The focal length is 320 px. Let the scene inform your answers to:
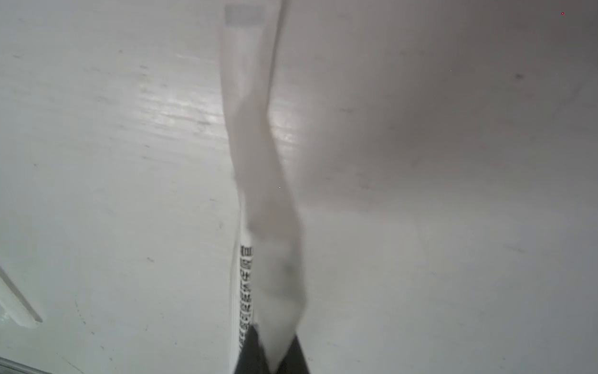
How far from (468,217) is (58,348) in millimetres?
297

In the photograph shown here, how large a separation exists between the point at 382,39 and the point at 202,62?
0.155 ft

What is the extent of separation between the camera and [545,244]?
0.110 metres

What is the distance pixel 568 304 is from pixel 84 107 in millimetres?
177

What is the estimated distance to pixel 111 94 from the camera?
9.4 cm

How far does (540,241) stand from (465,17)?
0.239ft

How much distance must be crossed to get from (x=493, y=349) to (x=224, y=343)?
0.130m

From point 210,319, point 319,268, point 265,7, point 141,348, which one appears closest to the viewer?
point 265,7

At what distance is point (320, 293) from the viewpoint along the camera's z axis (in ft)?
0.469

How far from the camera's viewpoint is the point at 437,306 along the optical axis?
5.38 inches

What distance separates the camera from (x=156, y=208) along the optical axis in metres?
0.124

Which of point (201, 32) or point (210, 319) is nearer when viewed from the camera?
point (201, 32)

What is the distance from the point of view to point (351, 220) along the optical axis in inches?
4.50

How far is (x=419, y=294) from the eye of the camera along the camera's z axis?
134 mm

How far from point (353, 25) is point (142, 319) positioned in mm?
187

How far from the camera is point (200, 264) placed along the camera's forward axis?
14.3 centimetres

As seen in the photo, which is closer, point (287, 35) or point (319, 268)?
point (287, 35)

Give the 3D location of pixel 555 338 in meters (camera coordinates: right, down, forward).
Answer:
(0.096, 0.053, 0.139)

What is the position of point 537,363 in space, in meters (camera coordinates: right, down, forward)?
(0.097, 0.067, 0.151)

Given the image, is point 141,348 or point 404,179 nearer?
point 404,179

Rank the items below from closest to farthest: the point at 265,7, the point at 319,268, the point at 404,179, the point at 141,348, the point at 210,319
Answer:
the point at 265,7
the point at 404,179
the point at 319,268
the point at 210,319
the point at 141,348

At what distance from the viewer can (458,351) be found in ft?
0.506

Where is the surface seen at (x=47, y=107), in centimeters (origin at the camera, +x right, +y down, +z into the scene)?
(-8.7, -2.6, 10.0)
